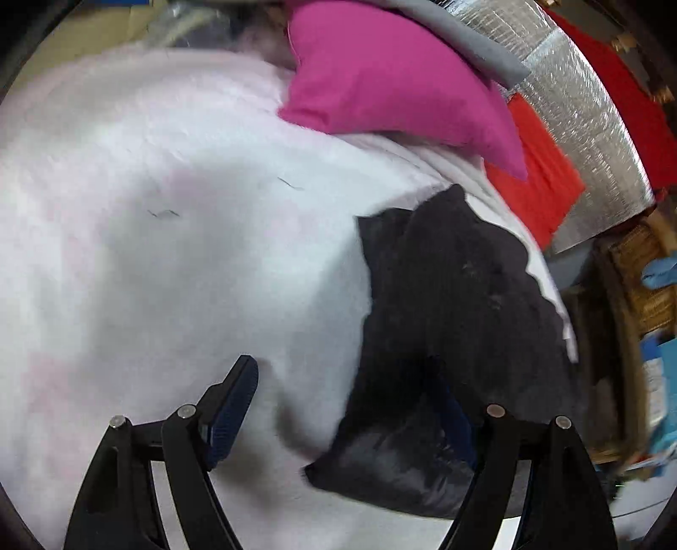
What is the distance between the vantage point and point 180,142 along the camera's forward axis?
0.12 m

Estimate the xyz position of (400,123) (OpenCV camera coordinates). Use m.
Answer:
(0.067, -0.176, 0.229)

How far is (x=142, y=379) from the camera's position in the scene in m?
0.07

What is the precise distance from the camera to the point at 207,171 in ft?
0.39

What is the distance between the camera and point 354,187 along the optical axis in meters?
0.18

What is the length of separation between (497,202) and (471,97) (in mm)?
243

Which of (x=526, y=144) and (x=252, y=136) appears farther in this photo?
(x=526, y=144)

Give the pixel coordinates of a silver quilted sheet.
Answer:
[584, 109]

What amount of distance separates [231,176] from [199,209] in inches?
1.12

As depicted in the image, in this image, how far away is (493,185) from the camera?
52.8 centimetres

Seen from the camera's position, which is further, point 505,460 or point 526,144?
point 526,144

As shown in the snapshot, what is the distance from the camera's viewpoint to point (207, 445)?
0.198 ft

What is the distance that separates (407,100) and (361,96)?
0.162 feet

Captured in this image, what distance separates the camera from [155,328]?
8.4cm

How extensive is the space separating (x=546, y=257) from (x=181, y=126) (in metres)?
1.19

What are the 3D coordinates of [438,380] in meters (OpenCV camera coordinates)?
(0.042, 0.037, 0.097)

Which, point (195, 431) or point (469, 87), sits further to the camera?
point (469, 87)

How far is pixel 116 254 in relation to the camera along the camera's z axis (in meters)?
0.08
